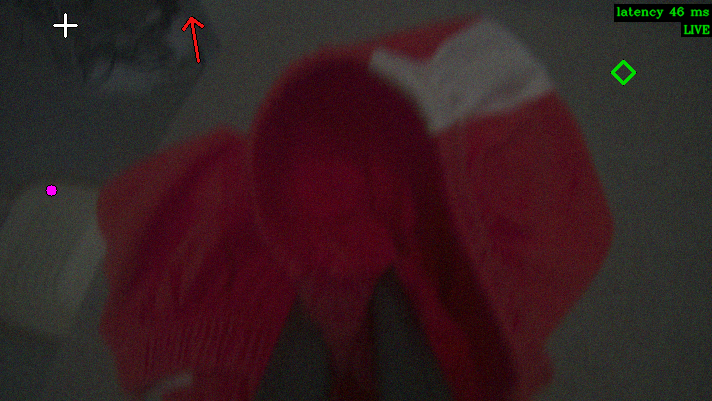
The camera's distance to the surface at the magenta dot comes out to 45 centimeters.
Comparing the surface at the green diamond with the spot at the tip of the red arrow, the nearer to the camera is the surface at the green diamond.
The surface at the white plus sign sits 87 centimeters from the camera.
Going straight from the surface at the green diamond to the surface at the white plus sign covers 145 centimeters.
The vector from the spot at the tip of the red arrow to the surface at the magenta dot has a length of 42 centimeters.
